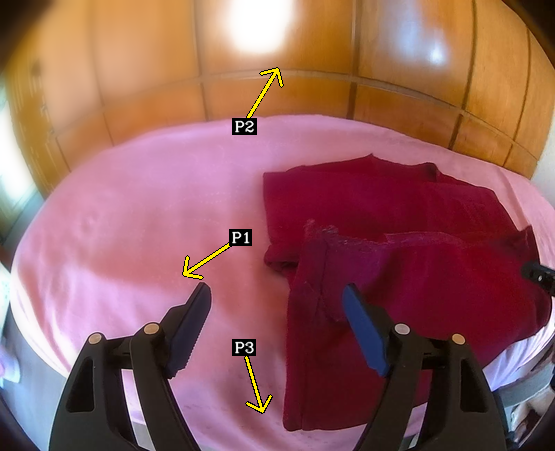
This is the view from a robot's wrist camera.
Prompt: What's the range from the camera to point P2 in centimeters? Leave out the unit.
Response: 43.3

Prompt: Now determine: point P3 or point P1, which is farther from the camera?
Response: point P1

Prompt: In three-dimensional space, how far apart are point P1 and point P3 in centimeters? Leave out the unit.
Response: 15.7

